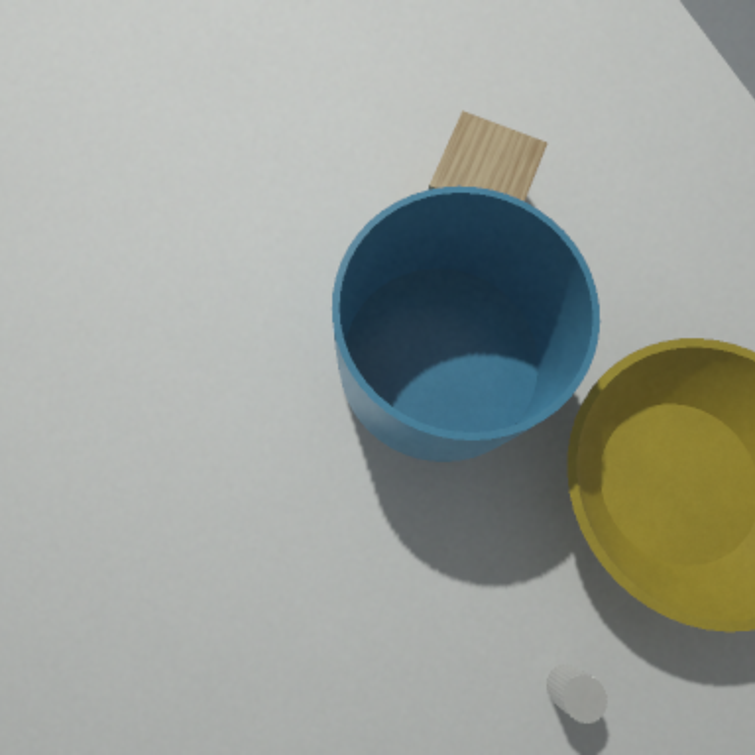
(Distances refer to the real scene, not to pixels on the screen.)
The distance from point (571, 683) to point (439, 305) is 16 centimetres.
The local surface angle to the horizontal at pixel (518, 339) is 0°.
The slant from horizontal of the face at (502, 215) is 90°.
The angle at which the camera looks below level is 76°.
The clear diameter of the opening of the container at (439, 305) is 9 centimetres.
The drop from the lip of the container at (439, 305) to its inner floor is 7 centimetres.
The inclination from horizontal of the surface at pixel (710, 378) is 53°.
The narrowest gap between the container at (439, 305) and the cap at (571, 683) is 9 centimetres.
